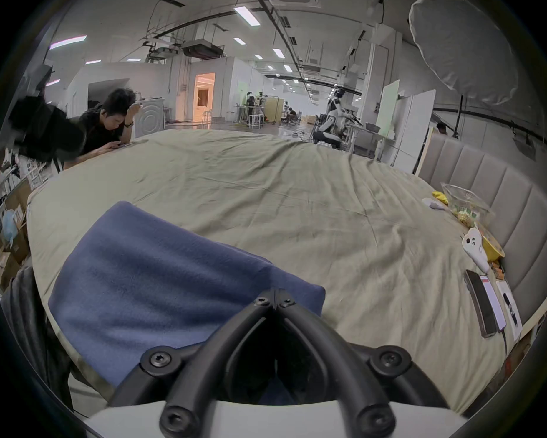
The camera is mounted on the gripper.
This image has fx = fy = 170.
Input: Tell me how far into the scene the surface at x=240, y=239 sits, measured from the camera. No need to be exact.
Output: About 8 inches
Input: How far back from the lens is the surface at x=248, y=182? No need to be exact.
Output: About 13 inches
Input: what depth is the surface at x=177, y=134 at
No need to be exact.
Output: About 31 inches
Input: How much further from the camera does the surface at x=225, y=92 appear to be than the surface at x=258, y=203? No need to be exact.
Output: About 198 inches
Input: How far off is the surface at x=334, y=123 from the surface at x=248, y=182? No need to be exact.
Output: About 161 inches
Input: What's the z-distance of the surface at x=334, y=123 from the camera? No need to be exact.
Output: About 134 inches
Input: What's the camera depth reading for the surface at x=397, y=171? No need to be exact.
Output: About 30 inches
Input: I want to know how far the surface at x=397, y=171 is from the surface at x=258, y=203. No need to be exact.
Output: About 36 inches
